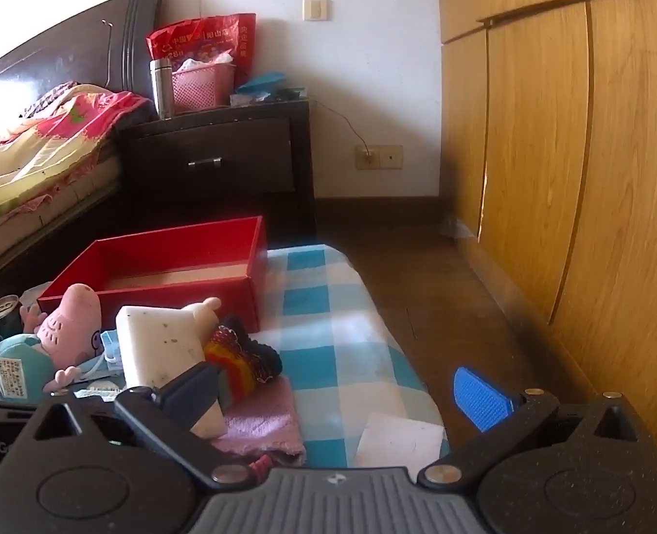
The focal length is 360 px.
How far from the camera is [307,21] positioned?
1.041m

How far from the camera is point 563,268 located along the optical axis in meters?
0.523

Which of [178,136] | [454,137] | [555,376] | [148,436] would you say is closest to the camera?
[148,436]

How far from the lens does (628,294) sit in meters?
0.353

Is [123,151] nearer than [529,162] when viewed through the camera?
No

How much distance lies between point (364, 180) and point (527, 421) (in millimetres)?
1281

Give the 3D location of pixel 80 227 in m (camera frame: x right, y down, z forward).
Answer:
(-0.588, -0.099, 0.714)

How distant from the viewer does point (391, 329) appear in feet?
2.602

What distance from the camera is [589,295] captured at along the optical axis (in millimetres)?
444

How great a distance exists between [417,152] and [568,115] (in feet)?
2.648

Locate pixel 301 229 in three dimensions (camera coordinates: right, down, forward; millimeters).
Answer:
(-72, -100, 959)

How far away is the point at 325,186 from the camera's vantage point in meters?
1.305

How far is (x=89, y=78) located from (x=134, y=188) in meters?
0.580

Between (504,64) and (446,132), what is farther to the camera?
(446,132)

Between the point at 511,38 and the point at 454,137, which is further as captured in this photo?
the point at 454,137

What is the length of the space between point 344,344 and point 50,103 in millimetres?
1296

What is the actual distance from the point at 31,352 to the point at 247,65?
1.121 m

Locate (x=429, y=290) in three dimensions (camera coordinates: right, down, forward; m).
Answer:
(0.266, 0.061, 0.929)

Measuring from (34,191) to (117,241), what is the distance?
28.9cm

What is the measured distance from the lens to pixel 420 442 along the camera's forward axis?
220mm

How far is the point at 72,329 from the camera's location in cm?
27.4

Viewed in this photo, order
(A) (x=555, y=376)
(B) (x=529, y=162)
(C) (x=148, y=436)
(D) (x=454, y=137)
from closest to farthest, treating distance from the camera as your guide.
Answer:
(C) (x=148, y=436), (A) (x=555, y=376), (B) (x=529, y=162), (D) (x=454, y=137)

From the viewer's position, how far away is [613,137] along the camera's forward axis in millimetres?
354
